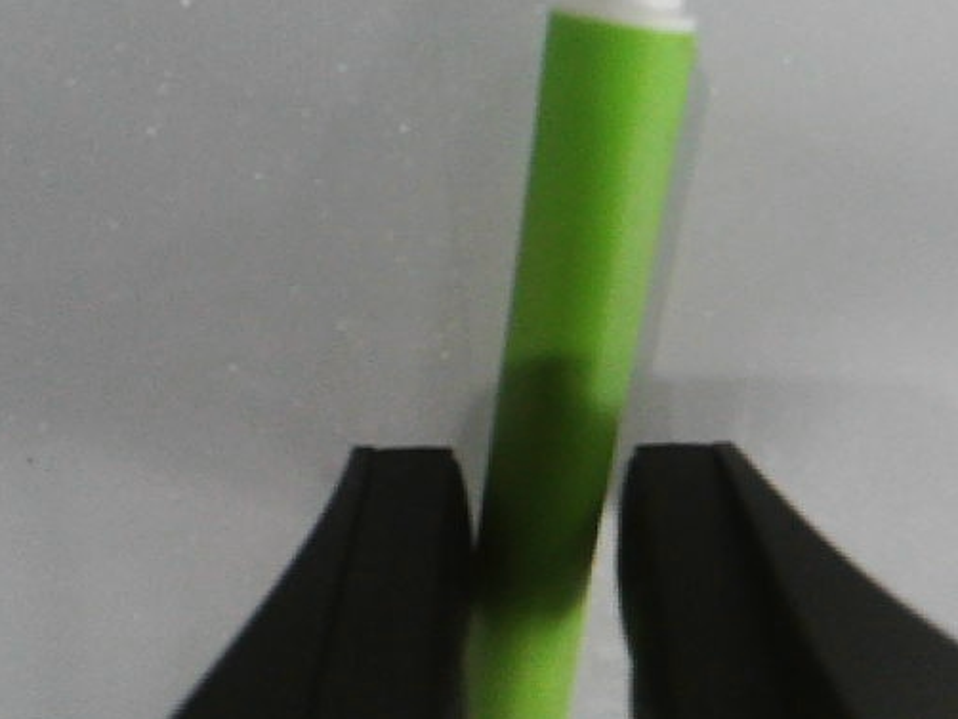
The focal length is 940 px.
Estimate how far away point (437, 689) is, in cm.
7.9
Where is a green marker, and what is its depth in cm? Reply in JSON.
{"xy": [621, 39], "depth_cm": 8.7}
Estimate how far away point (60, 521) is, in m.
0.122
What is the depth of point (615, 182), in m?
0.092
